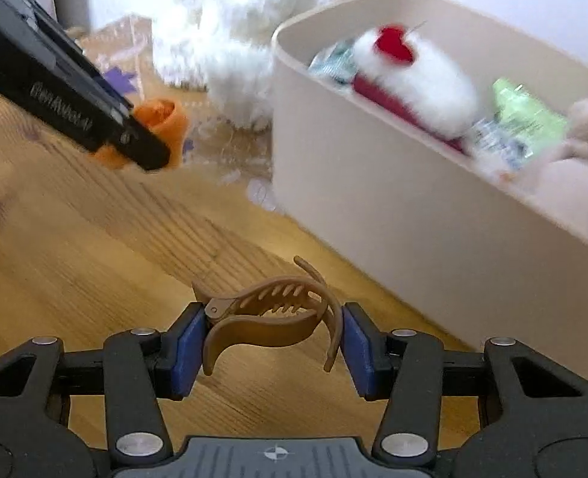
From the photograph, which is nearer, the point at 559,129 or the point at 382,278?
the point at 382,278

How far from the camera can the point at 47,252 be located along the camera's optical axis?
0.844 feet

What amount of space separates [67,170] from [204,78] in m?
0.132

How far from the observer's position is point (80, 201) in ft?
0.949

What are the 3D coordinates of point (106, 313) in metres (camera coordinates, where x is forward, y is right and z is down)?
(0.237, -0.105, 0.043)

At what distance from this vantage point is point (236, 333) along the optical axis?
0.124m

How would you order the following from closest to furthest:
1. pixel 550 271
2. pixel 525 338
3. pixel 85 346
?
pixel 550 271 → pixel 525 338 → pixel 85 346

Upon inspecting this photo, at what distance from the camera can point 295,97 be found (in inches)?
8.44

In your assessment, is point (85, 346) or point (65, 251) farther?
point (65, 251)

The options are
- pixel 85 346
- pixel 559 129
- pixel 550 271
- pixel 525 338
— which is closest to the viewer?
pixel 550 271

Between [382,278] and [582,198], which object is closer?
[582,198]

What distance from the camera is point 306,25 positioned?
244mm

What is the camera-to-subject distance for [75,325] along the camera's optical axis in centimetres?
22.9

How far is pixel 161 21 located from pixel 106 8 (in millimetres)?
248

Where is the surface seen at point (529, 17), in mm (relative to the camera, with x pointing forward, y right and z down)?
(303, 197, -178)

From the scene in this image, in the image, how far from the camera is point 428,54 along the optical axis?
0.676ft

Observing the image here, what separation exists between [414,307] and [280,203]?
0.351ft

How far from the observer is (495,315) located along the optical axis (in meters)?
0.202

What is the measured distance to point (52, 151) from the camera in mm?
318

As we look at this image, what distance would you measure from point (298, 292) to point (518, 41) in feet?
0.935

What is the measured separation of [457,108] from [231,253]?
0.155 m

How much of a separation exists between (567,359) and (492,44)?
0.242m

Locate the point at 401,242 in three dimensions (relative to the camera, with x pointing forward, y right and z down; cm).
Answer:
(22.1, 5.3, 0.2)
